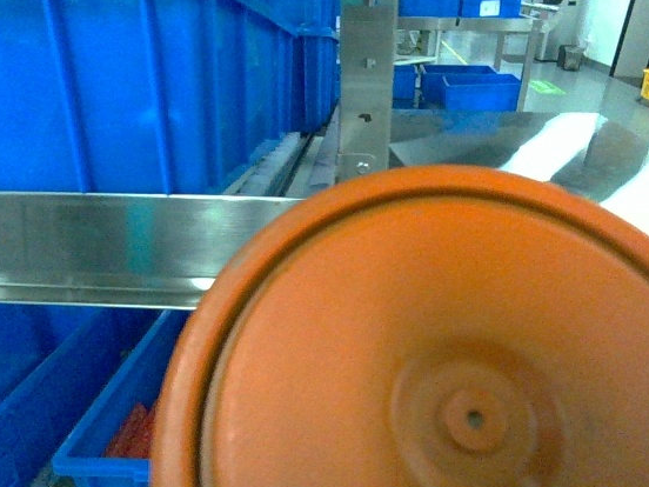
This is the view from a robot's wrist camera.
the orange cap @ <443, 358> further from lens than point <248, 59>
No.

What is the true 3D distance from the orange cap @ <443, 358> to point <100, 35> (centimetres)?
That's roughly 33.9cm.

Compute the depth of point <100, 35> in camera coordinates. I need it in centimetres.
The camera is 32.8cm from point <100, 35>.

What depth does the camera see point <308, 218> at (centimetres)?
Point <308, 218> sits about 10.1cm away.

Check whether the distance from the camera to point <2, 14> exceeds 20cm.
Yes.

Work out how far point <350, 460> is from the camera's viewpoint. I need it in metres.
0.083m or so.

